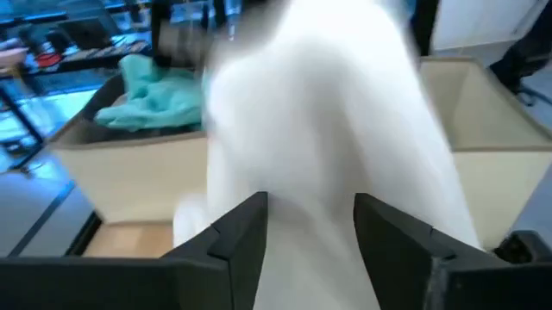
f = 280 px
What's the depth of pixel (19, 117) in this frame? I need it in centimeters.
243.4 cm.
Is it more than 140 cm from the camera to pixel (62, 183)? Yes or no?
Yes.
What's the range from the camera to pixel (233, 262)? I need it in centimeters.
6.2 cm.
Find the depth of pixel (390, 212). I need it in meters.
0.084 m.
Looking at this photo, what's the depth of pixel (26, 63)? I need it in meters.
1.906 m.
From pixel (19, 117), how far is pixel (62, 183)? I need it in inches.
33.5 in.
